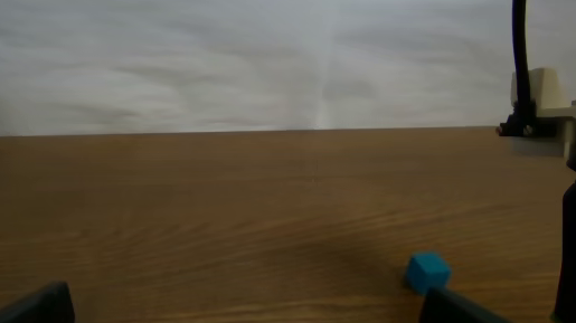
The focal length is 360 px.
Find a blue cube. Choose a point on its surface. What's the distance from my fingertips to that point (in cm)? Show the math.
Where the fingertips would meet: at (243, 308), depth ~ 9.6 cm
Blue cube: at (427, 274), depth ~ 33.0 cm
Ahead = object depth - fingertip depth = 33.0 - 9.6 = 23.4 cm
Right of the fingertips ~ 17.0 cm
Down from the fingertips ~ 5.6 cm
Total distance = sqrt(ahead**2 + right**2 + down**2) = sqrt(23.4**2 + 17.0**2 + 5.6**2) = 29.5 cm
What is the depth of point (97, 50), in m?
0.55
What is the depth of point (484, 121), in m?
0.74
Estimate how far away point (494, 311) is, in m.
0.32
